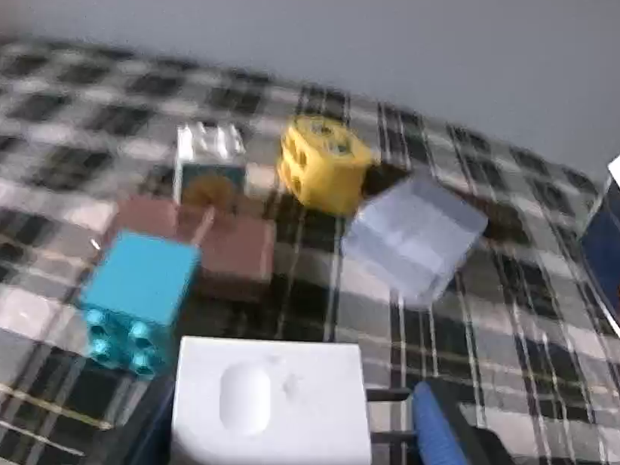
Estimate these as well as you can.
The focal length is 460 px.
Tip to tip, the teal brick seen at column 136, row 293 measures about 50 millimeters.
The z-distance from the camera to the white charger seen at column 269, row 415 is 102 millimeters.
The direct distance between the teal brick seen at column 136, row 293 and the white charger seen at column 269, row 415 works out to 68 millimeters.
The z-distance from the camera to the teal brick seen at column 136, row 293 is 144 millimeters.
